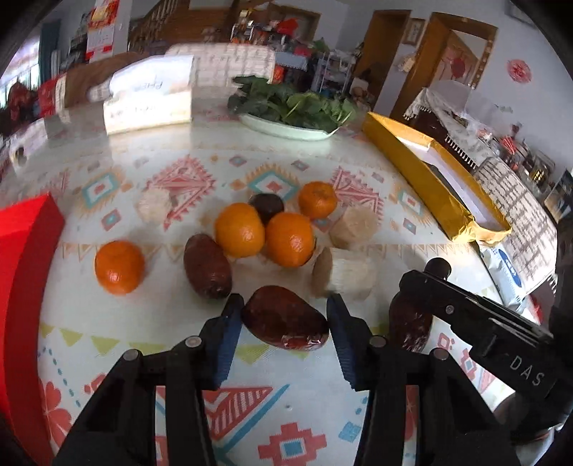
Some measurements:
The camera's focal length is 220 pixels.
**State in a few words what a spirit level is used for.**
Checking that a surface is level.

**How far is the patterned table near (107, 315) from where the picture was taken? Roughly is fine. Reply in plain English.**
From the lens, the patterned table near (107, 315) is about 10 cm away.

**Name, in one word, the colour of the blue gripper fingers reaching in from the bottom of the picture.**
Black.

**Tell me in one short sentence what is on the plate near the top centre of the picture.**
It is a pile of green leaves.

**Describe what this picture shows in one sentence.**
A black robotic gripper holds a dark reddish-brown object above a patterned table scattered with small orange and brown items, with a plate of leaves and some boxes around them.

